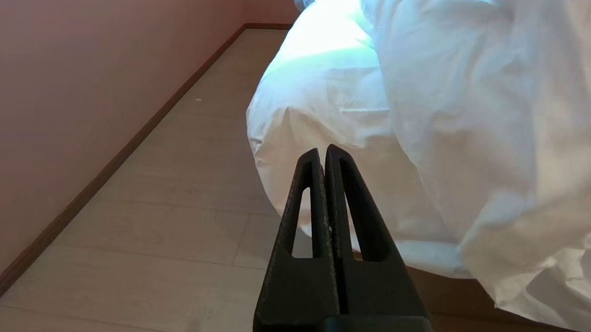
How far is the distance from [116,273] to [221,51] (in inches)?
58.17

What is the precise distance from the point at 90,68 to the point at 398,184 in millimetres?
1001

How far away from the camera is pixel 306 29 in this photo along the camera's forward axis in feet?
2.080

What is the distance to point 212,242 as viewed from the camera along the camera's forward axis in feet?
2.949

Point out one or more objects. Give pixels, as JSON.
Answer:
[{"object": "low white-sheeted bed", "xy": [426, 277]}]

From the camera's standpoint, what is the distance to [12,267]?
81.8 cm

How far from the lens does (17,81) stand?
79.8cm

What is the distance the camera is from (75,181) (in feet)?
3.283

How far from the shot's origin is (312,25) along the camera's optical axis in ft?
2.144

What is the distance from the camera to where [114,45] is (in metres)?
1.109

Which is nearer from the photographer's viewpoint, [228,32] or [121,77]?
[121,77]

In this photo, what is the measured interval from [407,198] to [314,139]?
0.554 ft

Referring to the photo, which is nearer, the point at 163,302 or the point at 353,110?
the point at 353,110

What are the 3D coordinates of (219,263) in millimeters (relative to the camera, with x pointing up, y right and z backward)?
(-254, -195, -845)

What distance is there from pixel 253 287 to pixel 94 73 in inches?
32.58

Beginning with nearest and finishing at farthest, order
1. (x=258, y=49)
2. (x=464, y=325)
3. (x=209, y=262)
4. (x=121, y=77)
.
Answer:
(x=464, y=325) → (x=209, y=262) → (x=121, y=77) → (x=258, y=49)

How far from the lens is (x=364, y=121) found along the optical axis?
45.8cm

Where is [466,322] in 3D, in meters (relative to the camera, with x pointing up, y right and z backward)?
(-0.337, 0.369, -0.694)
